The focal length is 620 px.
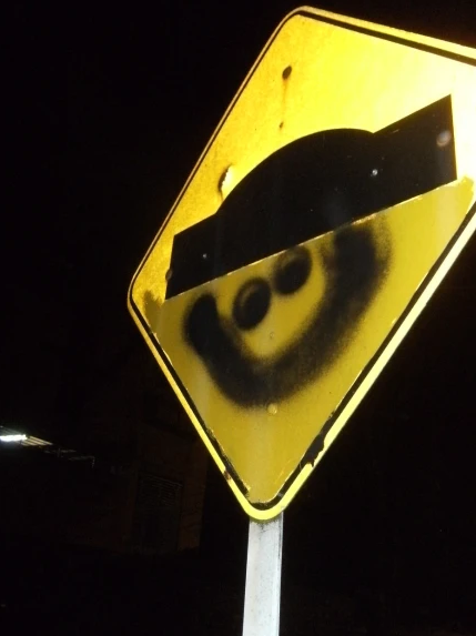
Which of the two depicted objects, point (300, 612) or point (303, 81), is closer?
point (303, 81)

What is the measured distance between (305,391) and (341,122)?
606 mm

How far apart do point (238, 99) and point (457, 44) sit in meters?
0.60

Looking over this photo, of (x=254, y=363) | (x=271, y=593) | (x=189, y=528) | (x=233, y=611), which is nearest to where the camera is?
(x=271, y=593)

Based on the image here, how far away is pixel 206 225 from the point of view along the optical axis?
154 centimetres

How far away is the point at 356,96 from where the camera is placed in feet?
4.37

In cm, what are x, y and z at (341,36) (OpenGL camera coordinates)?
(24, 65, -142)

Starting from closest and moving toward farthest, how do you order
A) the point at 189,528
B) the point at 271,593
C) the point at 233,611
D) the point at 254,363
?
the point at 271,593, the point at 254,363, the point at 233,611, the point at 189,528

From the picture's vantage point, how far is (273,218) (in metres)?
1.38

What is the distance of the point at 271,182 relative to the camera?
143 cm

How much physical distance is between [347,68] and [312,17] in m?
0.24

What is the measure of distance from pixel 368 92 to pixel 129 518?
11733 millimetres

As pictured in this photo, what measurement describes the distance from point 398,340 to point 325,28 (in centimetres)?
84

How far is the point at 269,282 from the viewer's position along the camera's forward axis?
1.30 m

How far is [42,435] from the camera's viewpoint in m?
10.0

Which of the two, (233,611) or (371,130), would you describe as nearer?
(371,130)

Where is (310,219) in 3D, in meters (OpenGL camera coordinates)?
(0.15, 0.21, -1.29)

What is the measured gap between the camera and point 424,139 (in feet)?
3.81

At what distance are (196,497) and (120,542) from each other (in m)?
3.00

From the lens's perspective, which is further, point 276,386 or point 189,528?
point 189,528

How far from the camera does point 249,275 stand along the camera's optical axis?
4.44 ft

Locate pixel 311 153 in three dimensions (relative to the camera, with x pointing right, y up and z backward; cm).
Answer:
(16, 37, -138)

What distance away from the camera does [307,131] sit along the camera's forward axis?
140 centimetres
